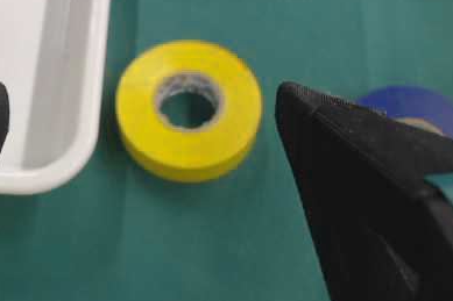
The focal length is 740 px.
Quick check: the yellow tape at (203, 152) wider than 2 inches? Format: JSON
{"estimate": true}
